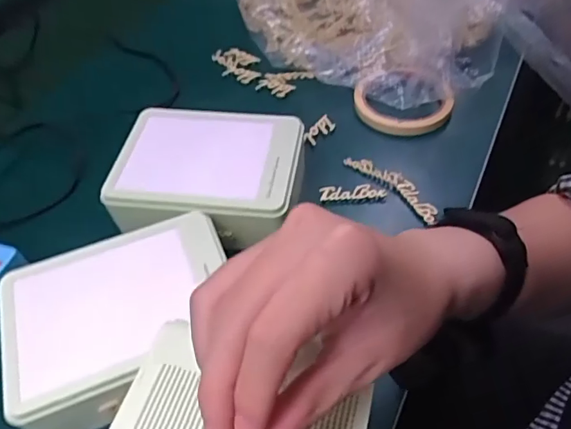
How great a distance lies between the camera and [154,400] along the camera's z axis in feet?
0.754

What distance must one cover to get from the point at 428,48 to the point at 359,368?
0.440 m

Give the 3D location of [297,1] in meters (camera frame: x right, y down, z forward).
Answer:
(0.015, -0.260, 0.620)

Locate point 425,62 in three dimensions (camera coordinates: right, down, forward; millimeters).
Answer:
(132, -142, 468)

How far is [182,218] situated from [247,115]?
0.359ft

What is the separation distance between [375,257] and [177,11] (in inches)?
24.75

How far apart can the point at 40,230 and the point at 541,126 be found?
859mm

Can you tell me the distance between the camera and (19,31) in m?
0.598

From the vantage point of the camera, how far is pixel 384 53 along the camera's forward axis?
50.4 cm

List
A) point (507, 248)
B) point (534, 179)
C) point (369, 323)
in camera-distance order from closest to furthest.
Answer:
point (369, 323), point (507, 248), point (534, 179)

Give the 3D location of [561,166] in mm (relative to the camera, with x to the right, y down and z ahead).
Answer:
(555, -96, 985)

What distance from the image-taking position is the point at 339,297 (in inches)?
6.34

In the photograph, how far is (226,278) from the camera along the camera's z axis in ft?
0.614

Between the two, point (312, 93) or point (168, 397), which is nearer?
point (168, 397)

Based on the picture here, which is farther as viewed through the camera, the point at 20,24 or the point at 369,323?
the point at 20,24

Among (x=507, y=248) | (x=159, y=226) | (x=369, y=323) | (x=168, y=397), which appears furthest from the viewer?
(x=159, y=226)

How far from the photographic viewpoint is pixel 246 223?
0.369 metres

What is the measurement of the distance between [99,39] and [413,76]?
0.344 m

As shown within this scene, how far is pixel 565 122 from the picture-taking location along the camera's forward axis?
3.047 ft

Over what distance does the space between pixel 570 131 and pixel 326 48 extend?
64.9cm

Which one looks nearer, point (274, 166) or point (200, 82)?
point (274, 166)

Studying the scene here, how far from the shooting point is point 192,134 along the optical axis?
431 mm

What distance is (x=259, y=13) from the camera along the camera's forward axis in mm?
576
